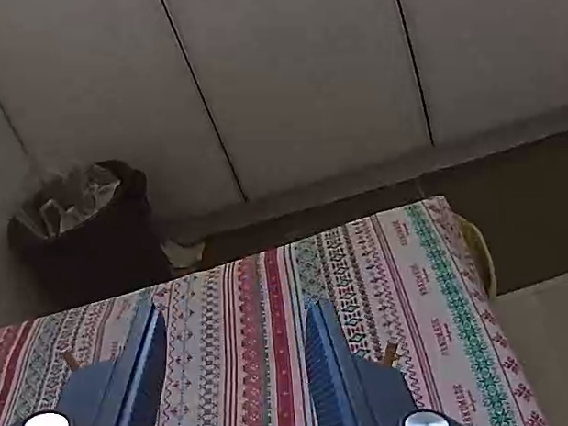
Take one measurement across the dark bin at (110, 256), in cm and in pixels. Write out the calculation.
Physical size: about 25.8 cm
Opposite edges: (17, 254), (150, 216)
Apparent size = sqrt((150 - 17)^2 + (254 - 216)^2) = 138 px
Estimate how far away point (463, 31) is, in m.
0.99
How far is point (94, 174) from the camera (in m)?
1.09
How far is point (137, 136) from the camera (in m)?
1.12
